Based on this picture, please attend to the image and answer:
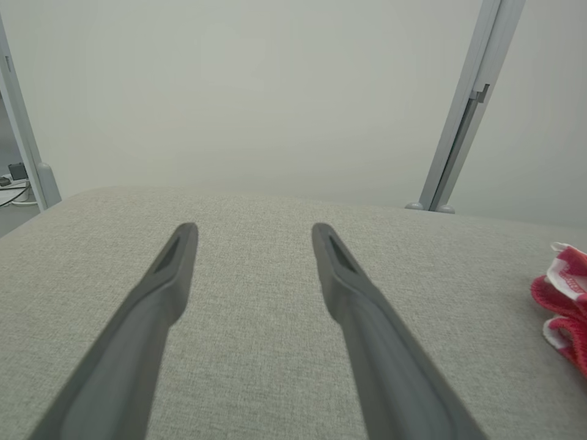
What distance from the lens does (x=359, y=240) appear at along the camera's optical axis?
1.108 feet

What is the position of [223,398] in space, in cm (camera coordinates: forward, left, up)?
(17.9, 4.2, -10.7)

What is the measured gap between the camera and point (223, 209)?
380mm

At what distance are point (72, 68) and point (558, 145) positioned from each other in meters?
1.078

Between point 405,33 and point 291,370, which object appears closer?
point 291,370

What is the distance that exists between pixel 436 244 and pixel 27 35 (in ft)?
3.050

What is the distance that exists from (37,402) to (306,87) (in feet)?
2.051

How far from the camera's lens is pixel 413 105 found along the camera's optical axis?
624 millimetres

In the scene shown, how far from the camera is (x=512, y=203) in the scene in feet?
2.362

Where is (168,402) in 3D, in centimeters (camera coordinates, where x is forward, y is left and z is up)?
(17.4, 7.4, -10.8)

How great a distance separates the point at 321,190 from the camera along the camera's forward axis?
741 millimetres

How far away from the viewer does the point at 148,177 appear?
0.768 metres

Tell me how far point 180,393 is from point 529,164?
784 millimetres

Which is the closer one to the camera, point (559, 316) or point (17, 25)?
point (559, 316)

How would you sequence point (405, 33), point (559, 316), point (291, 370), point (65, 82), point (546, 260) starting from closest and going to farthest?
point (291, 370)
point (559, 316)
point (546, 260)
point (405, 33)
point (65, 82)

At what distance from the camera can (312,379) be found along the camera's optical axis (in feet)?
0.640

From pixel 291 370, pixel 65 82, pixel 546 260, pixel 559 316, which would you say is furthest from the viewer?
pixel 65 82

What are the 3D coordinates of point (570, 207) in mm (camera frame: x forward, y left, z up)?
(710, -619, 29)

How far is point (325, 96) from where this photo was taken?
2.057 ft

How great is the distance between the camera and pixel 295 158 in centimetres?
70.5

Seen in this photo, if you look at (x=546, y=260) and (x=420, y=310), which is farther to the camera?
(x=546, y=260)

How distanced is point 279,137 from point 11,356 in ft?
1.951

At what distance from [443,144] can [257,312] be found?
0.598m
